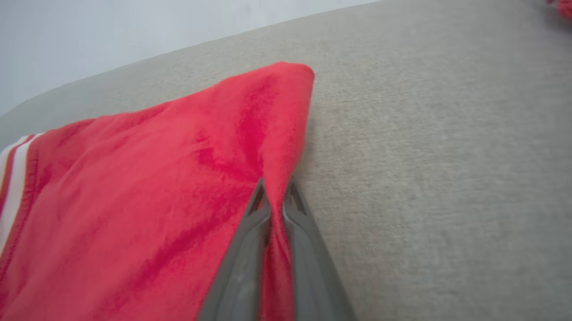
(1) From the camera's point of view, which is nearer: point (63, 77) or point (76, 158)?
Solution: point (76, 158)
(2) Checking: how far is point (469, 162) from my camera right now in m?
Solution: 0.110 meters
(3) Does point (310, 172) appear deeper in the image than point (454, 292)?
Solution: yes
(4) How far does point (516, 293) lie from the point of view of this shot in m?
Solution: 0.078 meters
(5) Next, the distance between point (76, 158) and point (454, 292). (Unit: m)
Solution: 0.256 meters
